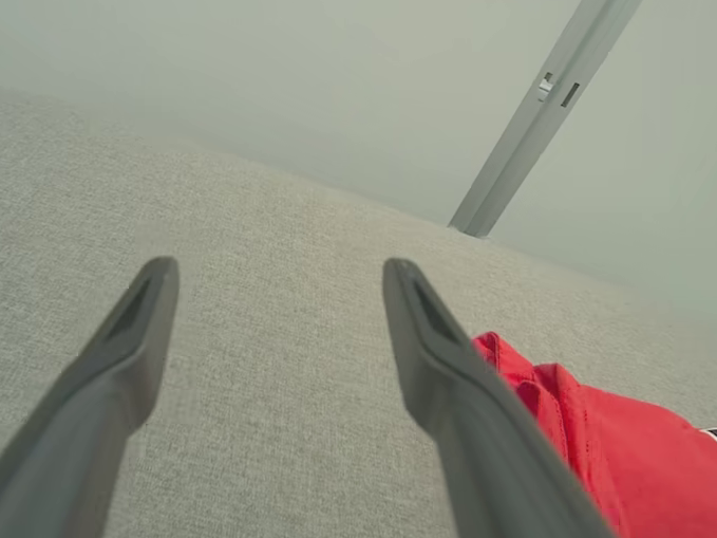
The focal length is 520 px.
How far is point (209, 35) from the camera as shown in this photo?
0.66m

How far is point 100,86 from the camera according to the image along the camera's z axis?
0.68 metres

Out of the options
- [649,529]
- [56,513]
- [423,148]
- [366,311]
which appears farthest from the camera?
[423,148]

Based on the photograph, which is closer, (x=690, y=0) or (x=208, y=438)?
(x=208, y=438)

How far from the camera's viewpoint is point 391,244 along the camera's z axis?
42.4 centimetres

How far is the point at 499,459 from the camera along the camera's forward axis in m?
0.07

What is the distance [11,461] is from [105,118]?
17.34 inches

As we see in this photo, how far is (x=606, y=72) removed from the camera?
74.4cm

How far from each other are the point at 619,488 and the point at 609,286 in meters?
0.32

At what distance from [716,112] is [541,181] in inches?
9.55

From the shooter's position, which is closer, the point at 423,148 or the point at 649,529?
the point at 649,529

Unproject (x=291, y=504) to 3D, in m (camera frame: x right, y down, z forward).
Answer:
(-0.027, 0.096, 0.213)

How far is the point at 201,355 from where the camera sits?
0.25m

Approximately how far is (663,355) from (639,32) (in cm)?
47.4

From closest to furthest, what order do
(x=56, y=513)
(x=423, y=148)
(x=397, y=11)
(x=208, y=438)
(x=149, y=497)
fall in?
(x=56, y=513)
(x=149, y=497)
(x=208, y=438)
(x=397, y=11)
(x=423, y=148)

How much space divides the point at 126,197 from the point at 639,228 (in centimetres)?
81.3

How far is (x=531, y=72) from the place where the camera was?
28.81 inches

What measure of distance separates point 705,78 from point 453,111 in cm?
33.5

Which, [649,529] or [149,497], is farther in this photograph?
[649,529]

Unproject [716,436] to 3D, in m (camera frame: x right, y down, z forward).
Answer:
(0.192, 0.090, 0.315)

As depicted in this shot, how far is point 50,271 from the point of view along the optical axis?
9.75 inches

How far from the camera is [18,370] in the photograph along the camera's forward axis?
0.658 feet

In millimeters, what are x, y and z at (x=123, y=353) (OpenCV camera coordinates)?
(-35, 13, 74)
